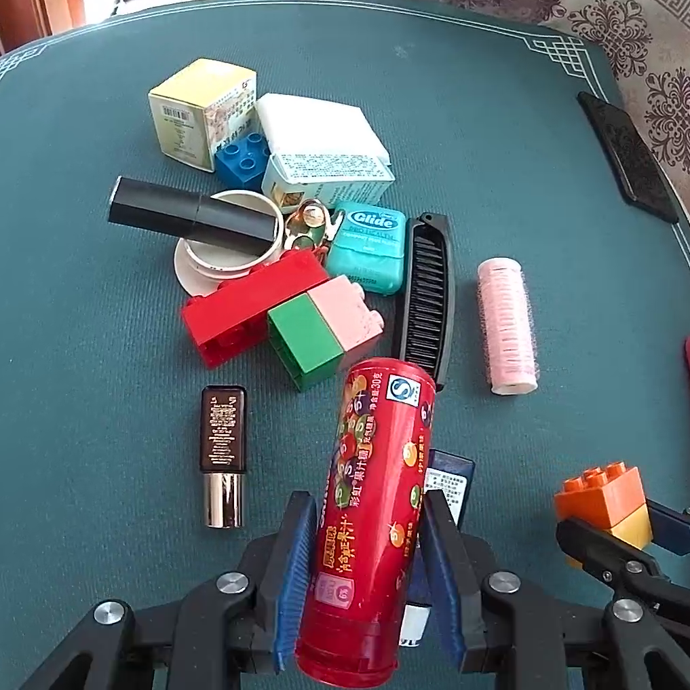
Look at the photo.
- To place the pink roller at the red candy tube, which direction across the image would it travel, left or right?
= left
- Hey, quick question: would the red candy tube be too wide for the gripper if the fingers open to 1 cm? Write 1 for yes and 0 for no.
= 1
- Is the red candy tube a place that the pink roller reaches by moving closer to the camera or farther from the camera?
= closer
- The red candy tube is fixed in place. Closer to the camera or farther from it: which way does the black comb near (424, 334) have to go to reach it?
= closer
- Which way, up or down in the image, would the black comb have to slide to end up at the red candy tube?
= down
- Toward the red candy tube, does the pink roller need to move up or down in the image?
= down
